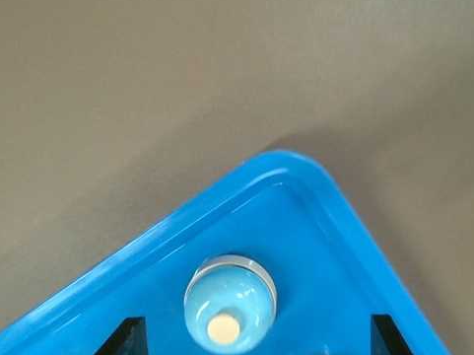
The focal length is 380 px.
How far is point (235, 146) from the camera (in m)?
0.258
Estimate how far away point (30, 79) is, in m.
0.251
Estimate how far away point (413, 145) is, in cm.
25.7
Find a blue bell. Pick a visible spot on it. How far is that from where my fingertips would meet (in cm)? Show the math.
Where the fingertips would meet: at (259, 323), depth ~ 16.4 cm
Blue bell: at (230, 303), depth ~ 23.4 cm
Forward = object depth - fingertip depth = 23.4 - 16.4 = 7.0 cm
Right of the fingertips ~ -2.2 cm
Down from the fingertips ~ 1.3 cm
Distance = sqrt(forward**2 + right**2 + down**2) = sqrt(7.0**2 + (-2.2)**2 + 1.3**2) = 7.5 cm
